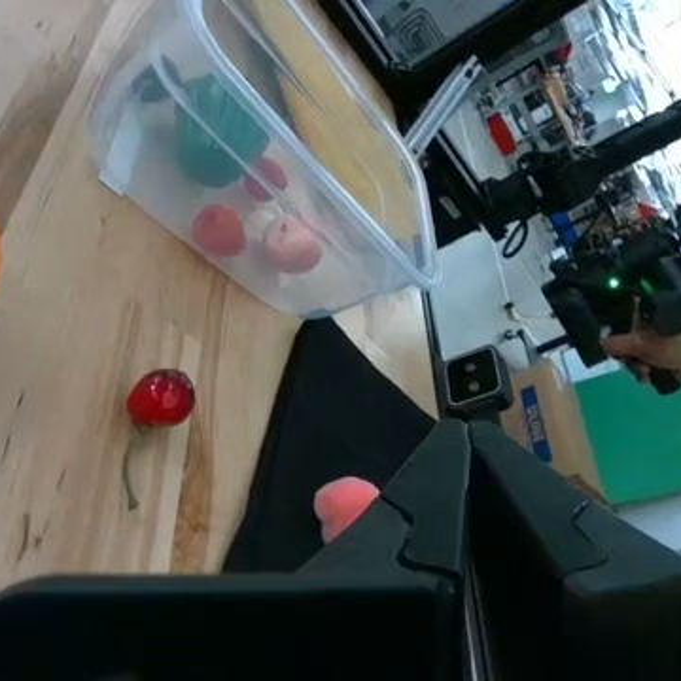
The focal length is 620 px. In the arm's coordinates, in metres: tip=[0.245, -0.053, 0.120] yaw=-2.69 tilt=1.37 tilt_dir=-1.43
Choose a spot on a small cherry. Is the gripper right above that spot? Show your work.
Small cherry: at (161, 398)
Going straight down, the gripper lands at: (6, 636)
Error right in the picture ≈ 0.005 m
Error up in the picture ≈ 0.083 m
Picture right, in the arm's axes = (cos(yaw), sin(yaw)) = (cos(-2.69), sin(-2.69)) = (-0.900, -0.436)
Picture up, in the arm's axes = (-sin(yaw), cos(yaw)) = (0.436, -0.900)
Move = error right × picture right + error up × picture up = 0.005 × (-0.900, -0.436) + 0.083 × (0.436, -0.900) = (0.032, -0.077) m
Target = tip + move = (0.245, -0.053) + (0.032, -0.077) = (0.277, -0.130) m
Length of the move = √(0.032² + (-0.077)²) = 0.083 m
Lined up (within 0.02 m)? 0.083 ≥ 0.02, so no
